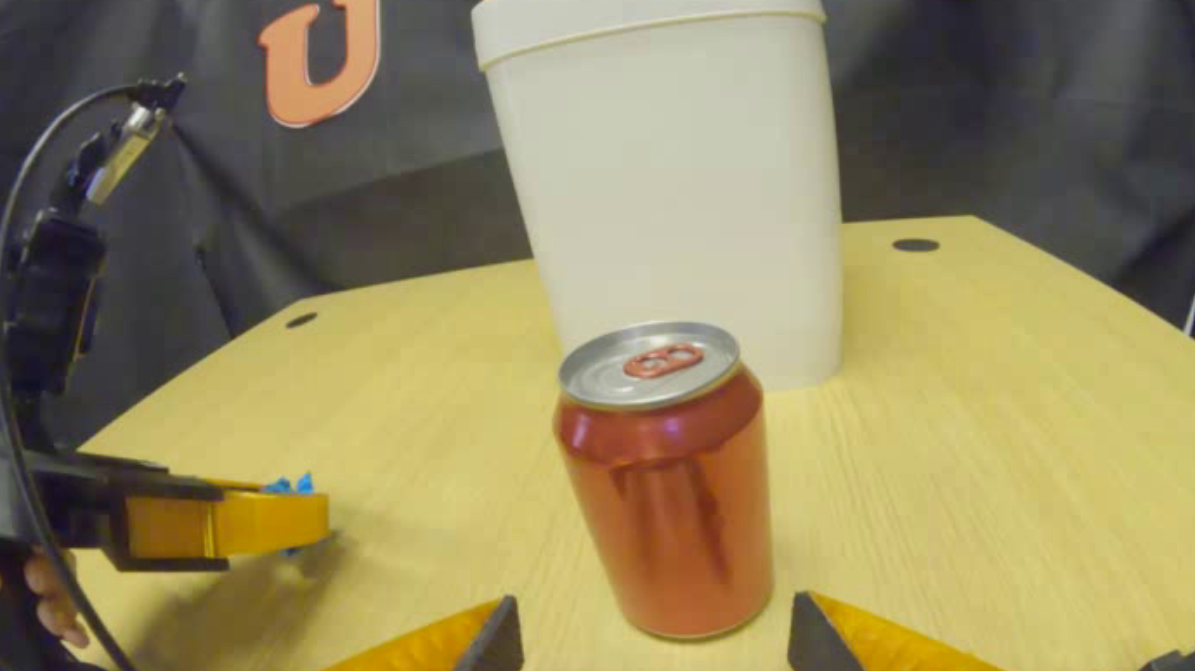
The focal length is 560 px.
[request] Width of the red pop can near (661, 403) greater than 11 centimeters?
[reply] nope
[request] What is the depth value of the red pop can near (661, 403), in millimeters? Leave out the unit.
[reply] 147
